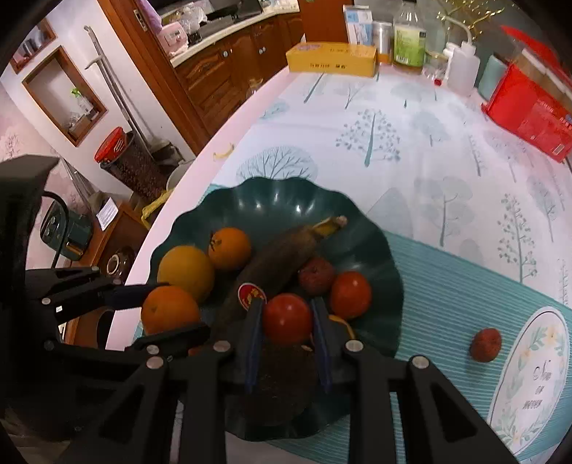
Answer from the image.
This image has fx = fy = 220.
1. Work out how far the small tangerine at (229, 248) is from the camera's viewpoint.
Around 18.2 cm.
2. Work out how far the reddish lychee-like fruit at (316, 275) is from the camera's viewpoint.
Around 16.3 cm.
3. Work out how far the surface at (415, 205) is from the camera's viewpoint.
Around 20.6 cm.
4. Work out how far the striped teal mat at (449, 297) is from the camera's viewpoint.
Around 15.8 cm.
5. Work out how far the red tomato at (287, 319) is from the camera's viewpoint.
Around 10.3 cm.
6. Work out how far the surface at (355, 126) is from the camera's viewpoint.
Around 27.4 cm.
